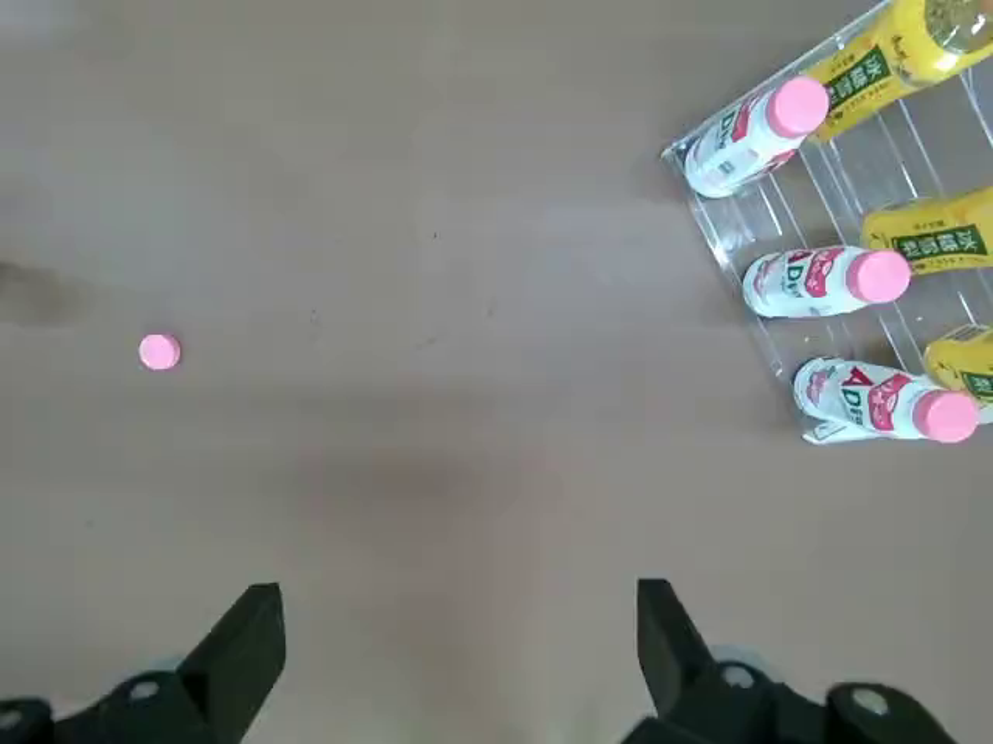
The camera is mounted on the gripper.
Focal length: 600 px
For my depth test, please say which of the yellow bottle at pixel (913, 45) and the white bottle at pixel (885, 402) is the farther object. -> Of the yellow bottle at pixel (913, 45) and the white bottle at pixel (885, 402), the more distant from the viewpoint is the white bottle.
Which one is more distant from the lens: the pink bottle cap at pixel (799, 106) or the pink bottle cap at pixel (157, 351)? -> Of the pink bottle cap at pixel (799, 106) and the pink bottle cap at pixel (157, 351), the more remote from the camera is the pink bottle cap at pixel (157, 351).
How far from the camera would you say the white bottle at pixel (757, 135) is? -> The z-distance from the camera to the white bottle at pixel (757, 135) is 18.2 in.
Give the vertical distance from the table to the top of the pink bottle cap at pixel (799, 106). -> The top of the pink bottle cap at pixel (799, 106) is 7.8 in above the table.
